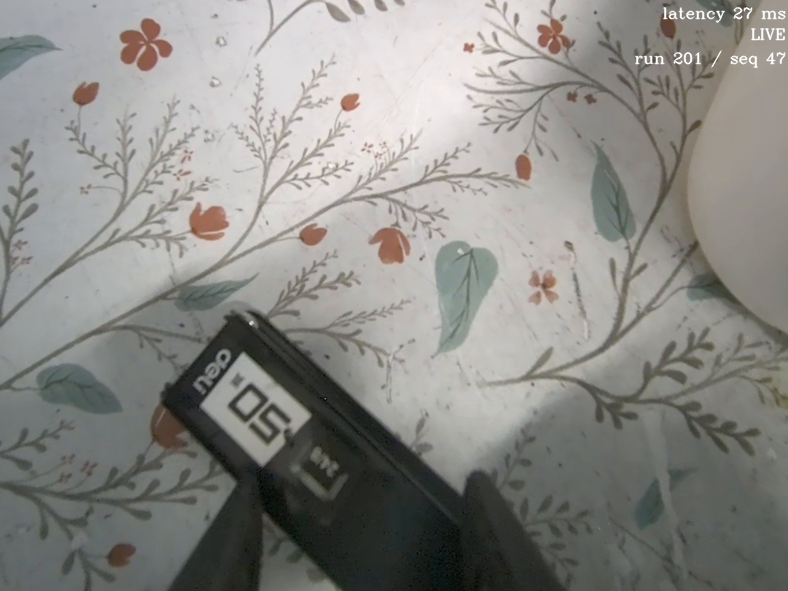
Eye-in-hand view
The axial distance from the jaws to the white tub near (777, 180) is 5.0 centimetres.
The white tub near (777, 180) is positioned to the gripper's right.
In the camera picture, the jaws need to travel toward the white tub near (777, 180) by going up.
